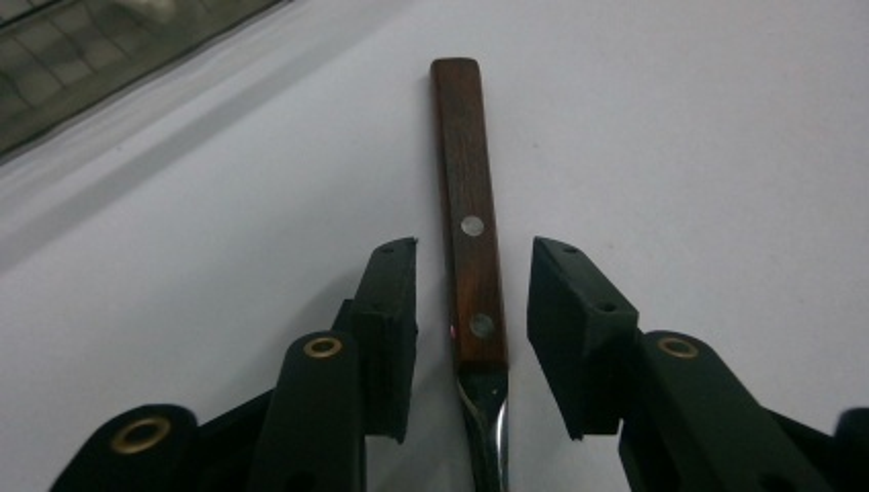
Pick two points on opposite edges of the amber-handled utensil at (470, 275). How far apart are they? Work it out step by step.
True span ≈ 1.3 cm
Edges: (447, 277), (498, 273)
Span in the image = sqrt((498 - 447)^2 + (277 - 273)^2) = 51 px
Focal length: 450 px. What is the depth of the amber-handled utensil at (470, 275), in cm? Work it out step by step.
Distance from the camera = focal length * true span / span in the image = 450 * 1.3 / 51 = 11.5 cm
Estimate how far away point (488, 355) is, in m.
0.109
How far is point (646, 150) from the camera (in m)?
0.145
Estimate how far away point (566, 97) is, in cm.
15.2
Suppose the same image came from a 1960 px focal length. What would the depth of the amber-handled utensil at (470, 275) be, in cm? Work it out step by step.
Distance from the camera = focal length * true span / span in the image = 1960 * 1.3 / 51 = 50.0 cm
